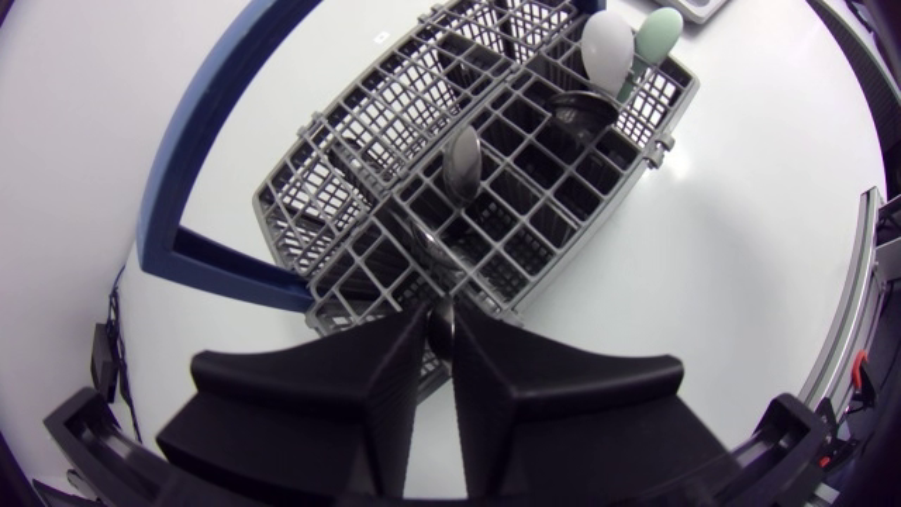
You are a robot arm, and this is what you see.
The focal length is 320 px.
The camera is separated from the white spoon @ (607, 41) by 0.10 metres.
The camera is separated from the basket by 0.12 metres.
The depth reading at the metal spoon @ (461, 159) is 0.11 metres.
